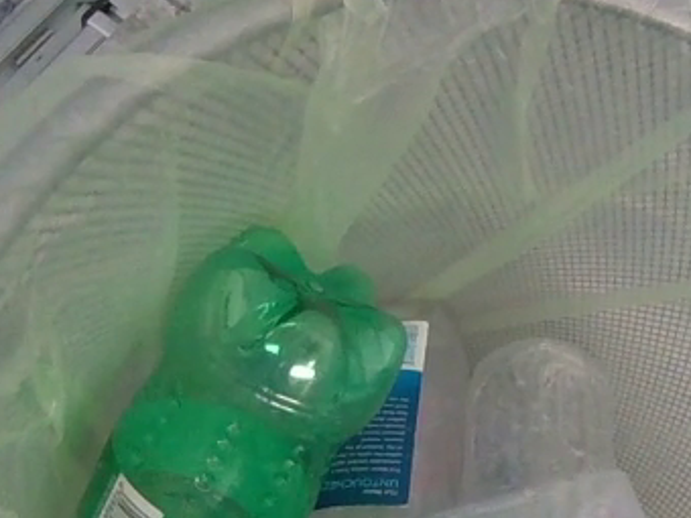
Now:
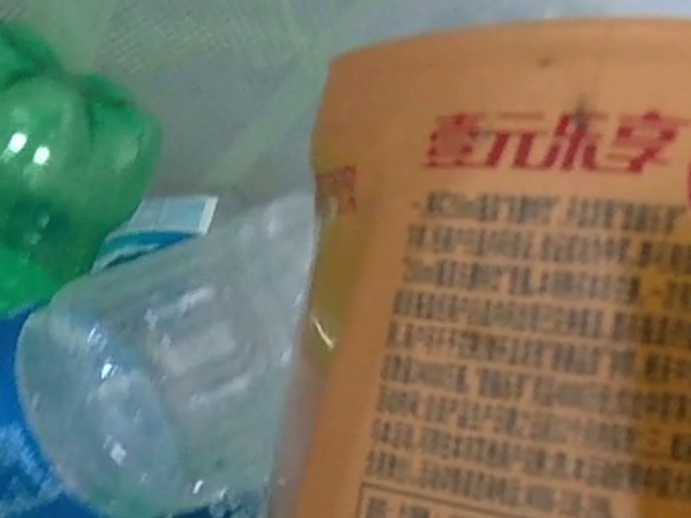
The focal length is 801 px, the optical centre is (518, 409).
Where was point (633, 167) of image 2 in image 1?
out of view
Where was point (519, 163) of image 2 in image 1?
out of view
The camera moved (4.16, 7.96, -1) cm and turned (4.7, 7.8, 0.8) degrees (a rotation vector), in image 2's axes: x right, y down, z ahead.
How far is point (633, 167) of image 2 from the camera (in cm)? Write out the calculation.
Match in image 1: out of view, so can't triangulate
Estimated depth: about 5.6 cm
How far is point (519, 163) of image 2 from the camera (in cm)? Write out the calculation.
Match in image 1: out of view, so can't triangulate
Estimated depth: about 5.8 cm
